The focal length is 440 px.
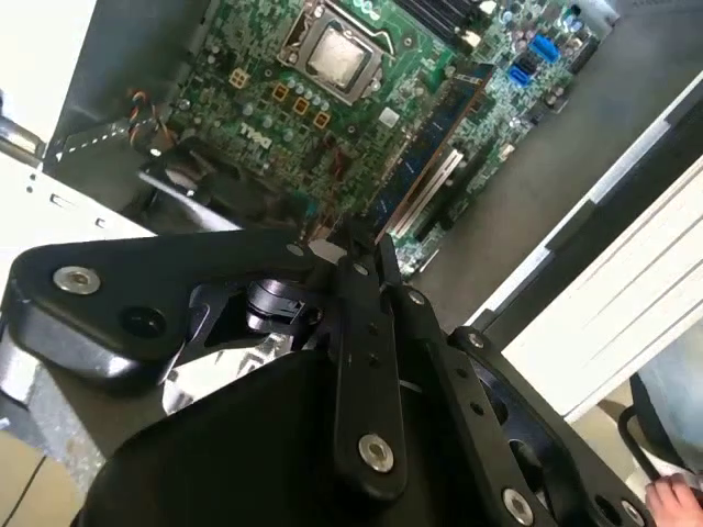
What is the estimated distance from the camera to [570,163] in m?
0.27

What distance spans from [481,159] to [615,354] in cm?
18.2

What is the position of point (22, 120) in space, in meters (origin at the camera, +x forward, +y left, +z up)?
(0.203, 0.155, 0.067)

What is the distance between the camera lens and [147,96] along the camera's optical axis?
0.29 m

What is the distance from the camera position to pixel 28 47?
19.0 centimetres

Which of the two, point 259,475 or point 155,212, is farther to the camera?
point 155,212

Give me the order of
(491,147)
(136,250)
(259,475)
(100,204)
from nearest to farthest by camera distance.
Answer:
1. (259,475)
2. (136,250)
3. (100,204)
4. (491,147)

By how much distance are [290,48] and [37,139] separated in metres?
0.18

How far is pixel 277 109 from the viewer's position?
0.34 meters

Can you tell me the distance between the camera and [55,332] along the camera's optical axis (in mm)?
63

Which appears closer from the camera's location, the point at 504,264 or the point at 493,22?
the point at 504,264

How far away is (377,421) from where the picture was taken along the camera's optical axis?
2.71 inches

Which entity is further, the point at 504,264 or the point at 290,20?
the point at 290,20

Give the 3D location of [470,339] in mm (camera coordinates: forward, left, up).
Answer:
(114, -32, -20)

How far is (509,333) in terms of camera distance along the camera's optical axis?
0.25m

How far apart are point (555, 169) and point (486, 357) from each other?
0.22 meters

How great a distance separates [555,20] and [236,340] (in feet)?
1.10

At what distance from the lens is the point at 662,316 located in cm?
22.8

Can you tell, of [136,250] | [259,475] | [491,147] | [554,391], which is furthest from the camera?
[491,147]

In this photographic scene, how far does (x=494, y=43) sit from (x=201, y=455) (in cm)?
34.5

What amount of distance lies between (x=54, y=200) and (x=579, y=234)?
0.26 meters

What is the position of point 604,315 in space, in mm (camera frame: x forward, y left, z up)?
(233, -138, -29)

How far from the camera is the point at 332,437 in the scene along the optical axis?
6.4cm
